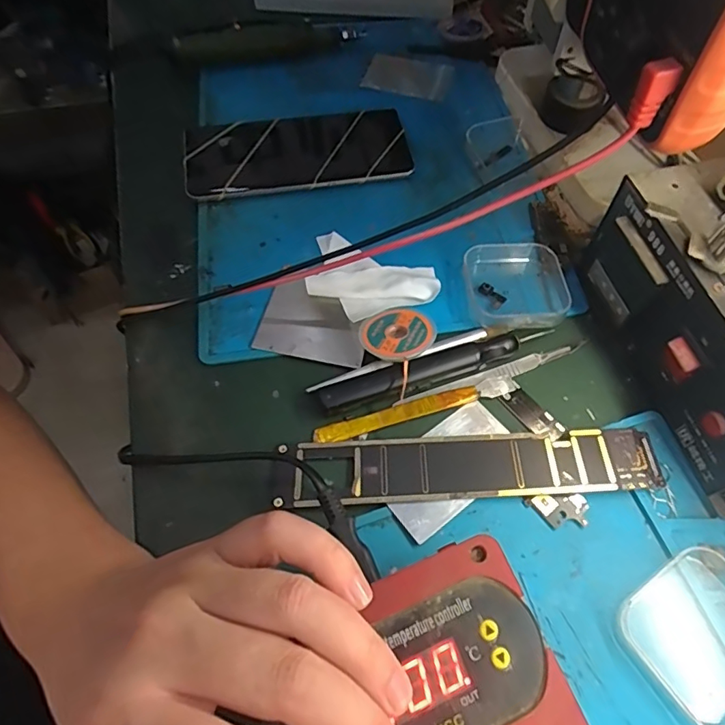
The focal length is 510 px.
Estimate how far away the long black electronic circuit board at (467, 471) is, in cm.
27.5
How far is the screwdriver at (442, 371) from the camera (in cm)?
30.0
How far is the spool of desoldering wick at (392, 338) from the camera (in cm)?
30.4
